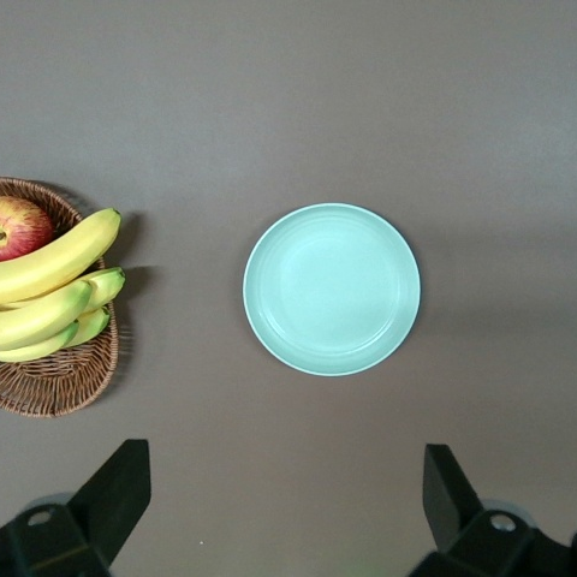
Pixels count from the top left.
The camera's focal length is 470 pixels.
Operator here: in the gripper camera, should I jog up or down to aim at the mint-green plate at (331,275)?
In the camera picture, the jaws need to travel toward the mint-green plate by going up.
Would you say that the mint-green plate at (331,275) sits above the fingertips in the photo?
Yes.
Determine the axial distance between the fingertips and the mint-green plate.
The approach-axis offset between the TCP and the mint-green plate is 384 mm.
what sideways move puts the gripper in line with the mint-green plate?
The sideways correction needed to align the end effector with the mint-green plate is 25 mm to the right.
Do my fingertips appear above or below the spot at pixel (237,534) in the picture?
The fingertips appear above the spot at pixel (237,534) in the picture.
